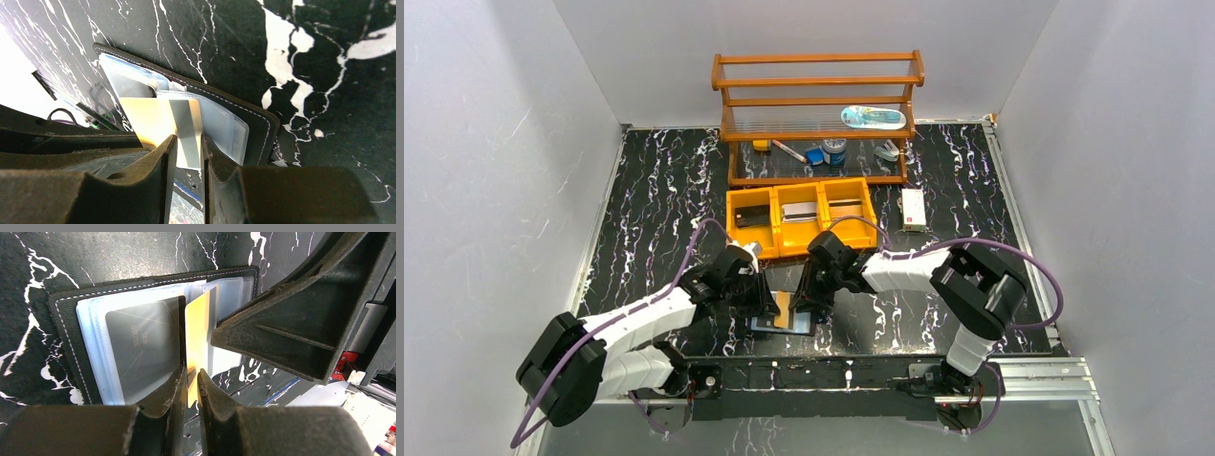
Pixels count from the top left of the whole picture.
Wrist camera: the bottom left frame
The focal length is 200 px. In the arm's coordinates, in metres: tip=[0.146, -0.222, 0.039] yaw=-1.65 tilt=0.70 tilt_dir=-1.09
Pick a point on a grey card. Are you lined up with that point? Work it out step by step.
Grey card: at (140, 348)
Spot straight below the gripper: (181, 361)
Offset right in the picture: about -0.031 m
Offset up in the picture: about 0.023 m
Picture right, in the arm's axes = (cos(yaw), sin(yaw)) = (cos(-1.65), sin(-1.65)) = (-0.079, -0.997)
Picture up, in the arm's axes = (-sin(yaw), cos(yaw)) = (0.997, -0.079)
Move = offset right * picture right + offset up * picture up = -0.031 * (-0.079, -0.997) + 0.023 * (0.997, -0.079) = (0.025, 0.029) m
New position = tip + move = (0.146, -0.222) + (0.025, 0.029) = (0.171, -0.193) m
Distance to move = sqrt(0.025^2 + 0.029^2) = 0.038 m
Lined up (within 0.02 m)? 0.038 >= 0.02, so no
